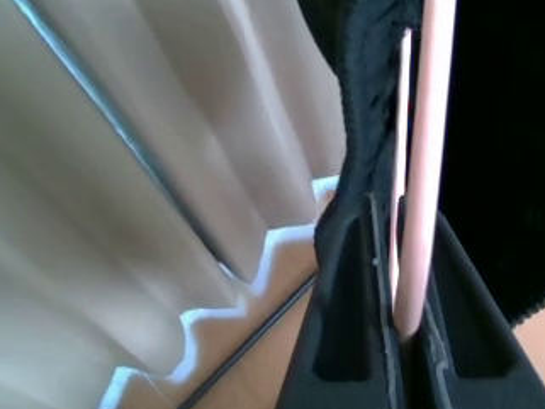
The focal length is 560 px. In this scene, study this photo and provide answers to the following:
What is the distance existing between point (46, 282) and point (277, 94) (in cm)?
51.8

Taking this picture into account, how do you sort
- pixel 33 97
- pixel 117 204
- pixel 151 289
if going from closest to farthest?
pixel 33 97 → pixel 117 204 → pixel 151 289

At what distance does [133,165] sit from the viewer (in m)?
0.855

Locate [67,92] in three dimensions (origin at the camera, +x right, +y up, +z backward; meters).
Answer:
(-0.252, 0.138, -0.740)

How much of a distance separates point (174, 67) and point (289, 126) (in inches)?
12.51

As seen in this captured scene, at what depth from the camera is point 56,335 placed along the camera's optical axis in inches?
40.14

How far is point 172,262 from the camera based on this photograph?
1061mm

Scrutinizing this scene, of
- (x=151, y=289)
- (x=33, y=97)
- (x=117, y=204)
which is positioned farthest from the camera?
(x=151, y=289)

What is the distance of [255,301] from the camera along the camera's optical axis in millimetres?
1261

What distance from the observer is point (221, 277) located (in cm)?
114.5

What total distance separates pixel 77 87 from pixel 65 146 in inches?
4.23

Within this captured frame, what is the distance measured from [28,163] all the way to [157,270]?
0.338 meters

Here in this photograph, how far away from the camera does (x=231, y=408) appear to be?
3.733 ft

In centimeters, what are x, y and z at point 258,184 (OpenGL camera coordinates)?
(-2.4, 4.0, -113.9)

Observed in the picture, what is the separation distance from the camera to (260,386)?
1.148 meters

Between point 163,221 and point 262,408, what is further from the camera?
point 262,408

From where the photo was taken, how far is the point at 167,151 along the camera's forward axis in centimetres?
87.1

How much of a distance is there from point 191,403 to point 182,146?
56.1 cm

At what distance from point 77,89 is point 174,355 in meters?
0.640

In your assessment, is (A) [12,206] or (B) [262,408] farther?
(B) [262,408]

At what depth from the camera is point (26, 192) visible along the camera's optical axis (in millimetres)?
823

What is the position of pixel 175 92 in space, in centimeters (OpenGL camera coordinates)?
(-14.5, 17.1, -89.4)

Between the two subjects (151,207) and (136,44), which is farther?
(151,207)
